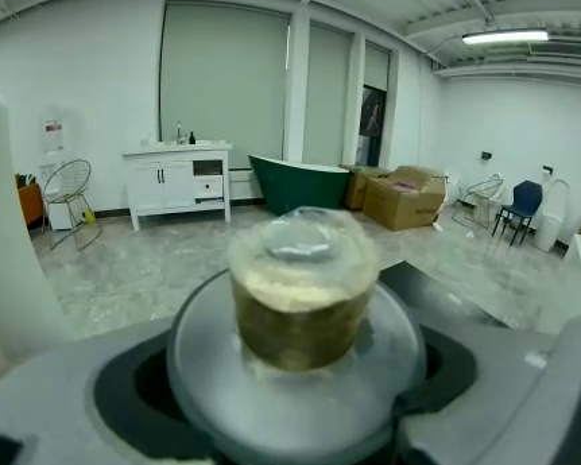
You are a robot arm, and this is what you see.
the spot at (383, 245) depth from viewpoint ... 6.0 ft
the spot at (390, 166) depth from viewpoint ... 10.7 ft
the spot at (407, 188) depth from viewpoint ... 6.8 ft
